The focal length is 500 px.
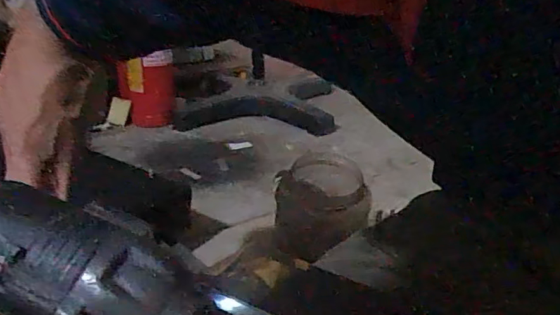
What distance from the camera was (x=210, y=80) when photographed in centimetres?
171.7

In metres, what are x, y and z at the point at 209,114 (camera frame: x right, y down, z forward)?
(-0.208, -0.127, 1.477)

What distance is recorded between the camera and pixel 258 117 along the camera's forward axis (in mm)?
1468

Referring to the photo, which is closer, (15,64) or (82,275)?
(82,275)

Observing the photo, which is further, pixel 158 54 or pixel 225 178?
pixel 158 54

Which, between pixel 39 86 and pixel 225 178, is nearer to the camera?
pixel 39 86

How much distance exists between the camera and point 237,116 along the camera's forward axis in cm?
146.6

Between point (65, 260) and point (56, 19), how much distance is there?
259 mm

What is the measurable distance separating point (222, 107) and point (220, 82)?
22.1 centimetres

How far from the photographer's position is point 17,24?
0.396 meters

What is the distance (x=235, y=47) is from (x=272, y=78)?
0.475 metres

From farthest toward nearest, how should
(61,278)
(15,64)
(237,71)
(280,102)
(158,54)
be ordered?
(237,71) > (280,102) > (158,54) > (15,64) > (61,278)

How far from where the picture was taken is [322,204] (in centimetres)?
74.8

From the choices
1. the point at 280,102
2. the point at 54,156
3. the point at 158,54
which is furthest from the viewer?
the point at 280,102

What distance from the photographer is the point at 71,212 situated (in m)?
0.213

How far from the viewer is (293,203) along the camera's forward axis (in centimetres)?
73.5

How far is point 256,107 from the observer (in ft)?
4.955

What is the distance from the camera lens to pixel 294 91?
1.537 m

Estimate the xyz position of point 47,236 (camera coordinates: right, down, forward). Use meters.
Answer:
(-0.095, 0.032, 0.206)

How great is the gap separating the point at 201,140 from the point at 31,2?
37.28 inches

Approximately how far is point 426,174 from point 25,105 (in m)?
1.008

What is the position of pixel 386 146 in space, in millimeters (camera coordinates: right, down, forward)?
(279, -29, 1315)

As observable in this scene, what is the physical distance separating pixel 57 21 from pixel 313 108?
1.103 meters
